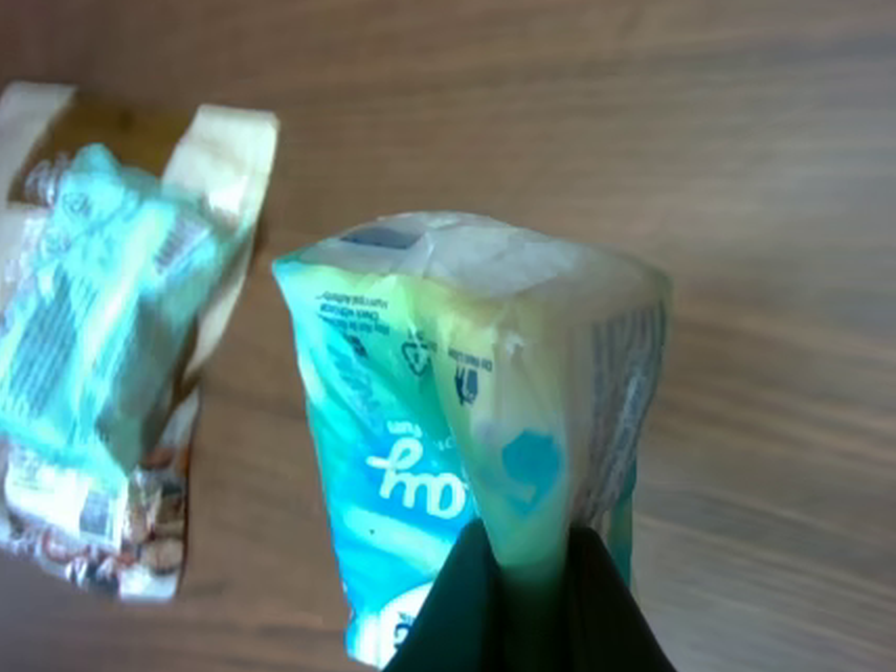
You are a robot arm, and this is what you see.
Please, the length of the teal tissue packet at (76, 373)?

12.2cm

